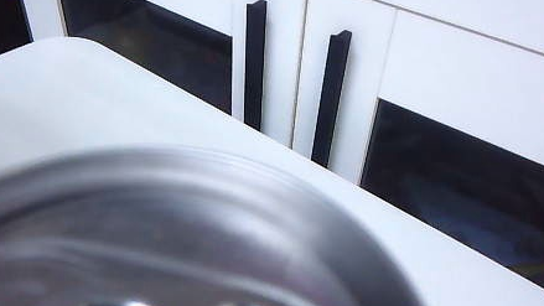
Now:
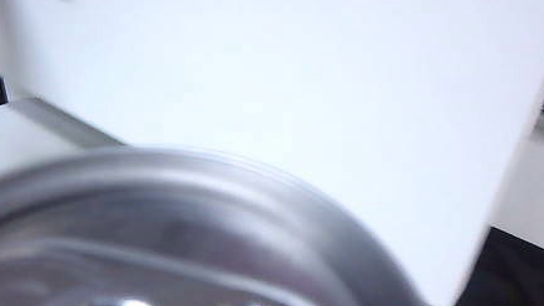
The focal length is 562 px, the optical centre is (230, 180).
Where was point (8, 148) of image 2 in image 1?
[35, 86]
